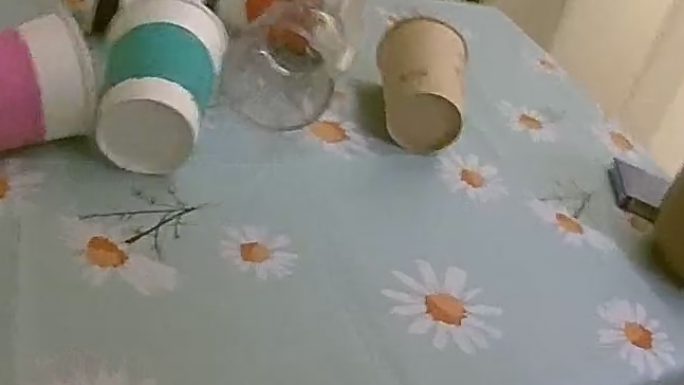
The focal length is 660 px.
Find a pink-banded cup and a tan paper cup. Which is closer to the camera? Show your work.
Pink-banded cup: pixel (2, 88), depth ≈ 30.0 cm
Tan paper cup: pixel (420, 81), depth ≈ 42.0 cm
Depths: 30.0 < 42.0
Answer: pink-banded cup
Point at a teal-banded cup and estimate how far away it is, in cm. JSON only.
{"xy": [156, 81], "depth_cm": 32.6}
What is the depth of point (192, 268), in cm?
31.5
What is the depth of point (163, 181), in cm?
35.6
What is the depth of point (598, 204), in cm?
46.4
